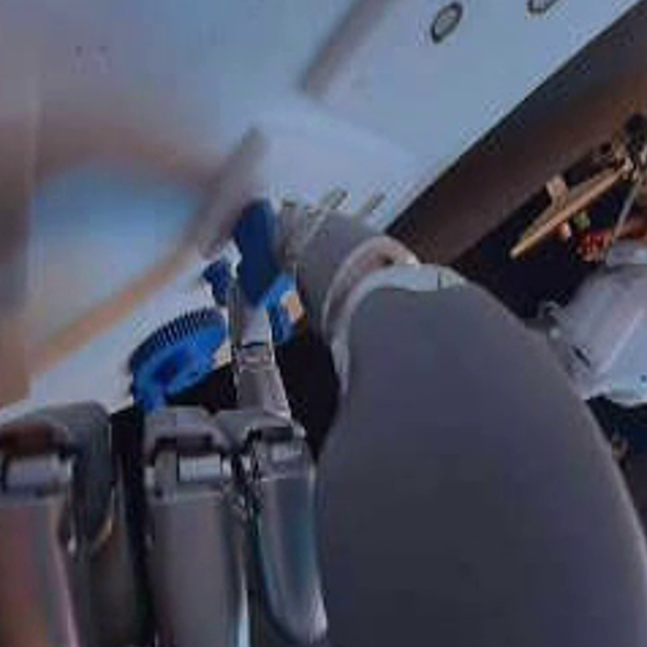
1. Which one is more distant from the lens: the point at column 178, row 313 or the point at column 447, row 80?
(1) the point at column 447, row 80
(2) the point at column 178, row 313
(2) the point at column 178, row 313
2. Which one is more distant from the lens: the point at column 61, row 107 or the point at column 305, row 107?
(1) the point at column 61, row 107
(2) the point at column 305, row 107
(2) the point at column 305, row 107
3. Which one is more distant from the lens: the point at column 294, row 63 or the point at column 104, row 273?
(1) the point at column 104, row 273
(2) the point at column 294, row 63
(1) the point at column 104, row 273
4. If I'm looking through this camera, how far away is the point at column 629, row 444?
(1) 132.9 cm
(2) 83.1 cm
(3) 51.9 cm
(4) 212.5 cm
(4) 212.5 cm
